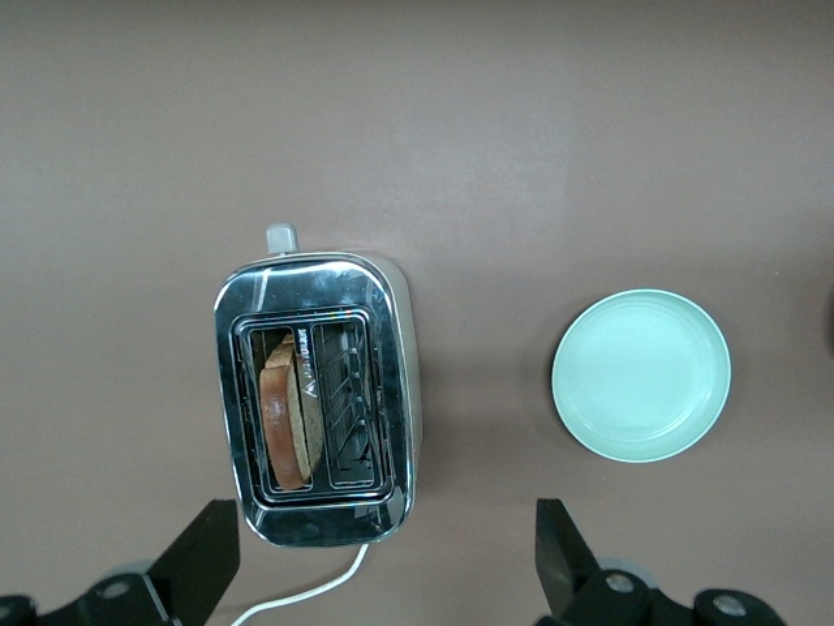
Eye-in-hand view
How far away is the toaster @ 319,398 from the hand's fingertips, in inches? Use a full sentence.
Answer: The toaster @ 319,398 sits 10.5 inches from the gripper's fingertips.
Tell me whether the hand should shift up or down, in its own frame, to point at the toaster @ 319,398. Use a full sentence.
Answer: For pointing at the toaster @ 319,398, the required vertical shift in the tool frame is down.
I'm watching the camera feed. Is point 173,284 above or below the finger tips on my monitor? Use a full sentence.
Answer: In the shot, point 173,284 is above the finger tips.
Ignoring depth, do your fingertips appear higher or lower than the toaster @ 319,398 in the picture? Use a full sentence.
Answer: In the picture, the fingertips appear lower than the toaster @ 319,398.
